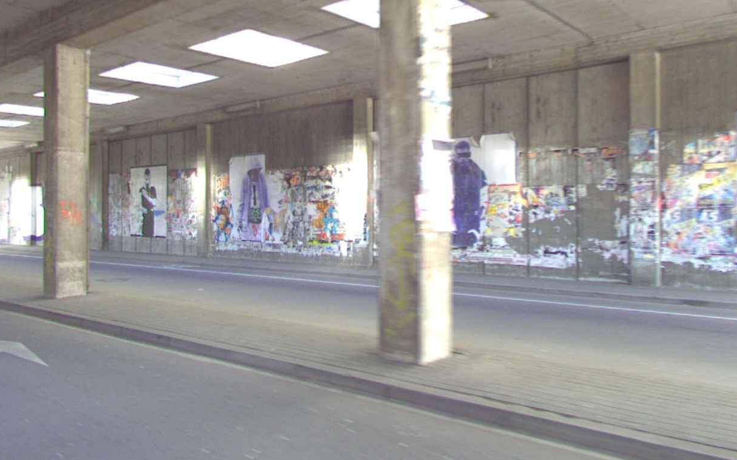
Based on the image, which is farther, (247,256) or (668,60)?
(247,256)

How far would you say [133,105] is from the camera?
60.3 feet

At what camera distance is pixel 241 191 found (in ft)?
64.2

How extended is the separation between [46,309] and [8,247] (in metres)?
26.5

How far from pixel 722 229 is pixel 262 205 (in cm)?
1252

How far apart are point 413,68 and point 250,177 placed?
575 inches

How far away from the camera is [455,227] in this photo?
5.59 m

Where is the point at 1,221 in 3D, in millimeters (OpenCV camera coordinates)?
(-19880, -472, 31944)

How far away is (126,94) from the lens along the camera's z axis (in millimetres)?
16657

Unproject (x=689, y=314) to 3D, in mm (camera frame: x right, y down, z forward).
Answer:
(4864, 1236, 9338)

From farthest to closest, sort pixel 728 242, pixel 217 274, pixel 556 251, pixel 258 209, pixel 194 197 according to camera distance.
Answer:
pixel 194 197 → pixel 258 209 → pixel 217 274 → pixel 556 251 → pixel 728 242

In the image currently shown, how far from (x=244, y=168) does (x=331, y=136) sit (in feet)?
12.8

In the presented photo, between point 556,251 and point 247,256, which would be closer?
point 556,251

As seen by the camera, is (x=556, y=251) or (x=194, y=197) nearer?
(x=556, y=251)

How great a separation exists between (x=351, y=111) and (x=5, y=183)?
24.4 metres

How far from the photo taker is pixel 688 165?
1147cm

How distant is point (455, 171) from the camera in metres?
5.67

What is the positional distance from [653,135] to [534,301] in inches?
158

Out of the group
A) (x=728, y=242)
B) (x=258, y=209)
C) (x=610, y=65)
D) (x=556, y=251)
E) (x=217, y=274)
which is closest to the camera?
(x=728, y=242)

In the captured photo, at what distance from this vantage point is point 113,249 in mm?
24695

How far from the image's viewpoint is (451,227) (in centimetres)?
557

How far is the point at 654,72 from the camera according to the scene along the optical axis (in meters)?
11.6

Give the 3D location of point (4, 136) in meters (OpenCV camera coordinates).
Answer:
(-15.67, -3.88, 25.23)
